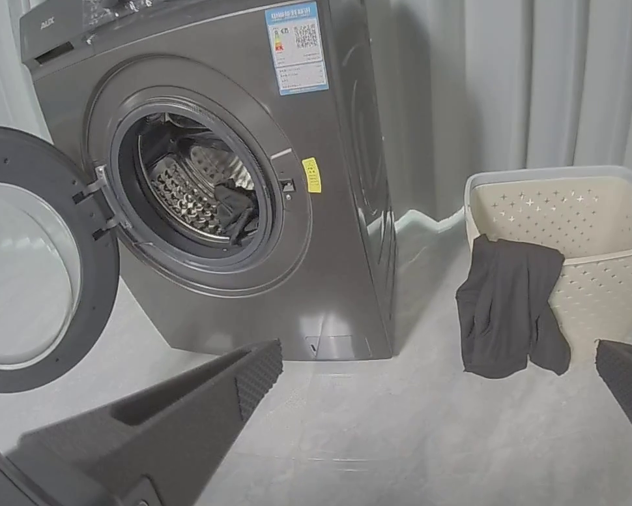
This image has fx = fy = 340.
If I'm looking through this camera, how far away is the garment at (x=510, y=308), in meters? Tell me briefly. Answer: It's 0.467m away.
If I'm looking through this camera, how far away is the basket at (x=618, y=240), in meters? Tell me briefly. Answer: It's 0.559m away.
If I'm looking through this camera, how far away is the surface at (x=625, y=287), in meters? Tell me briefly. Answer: It's 0.445m away.
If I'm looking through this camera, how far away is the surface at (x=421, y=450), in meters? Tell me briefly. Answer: It's 0.602m away.
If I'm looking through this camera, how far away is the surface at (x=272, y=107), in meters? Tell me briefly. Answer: It's 0.442m away.
